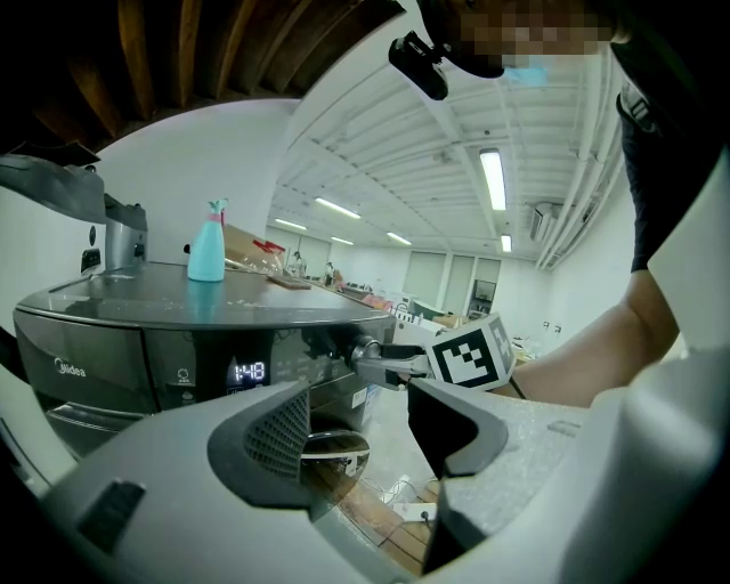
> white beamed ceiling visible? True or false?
True.
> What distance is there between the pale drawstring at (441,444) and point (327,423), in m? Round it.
Pale drawstring not visible.
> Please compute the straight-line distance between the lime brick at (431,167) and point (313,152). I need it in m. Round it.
Can't see any lime brick.
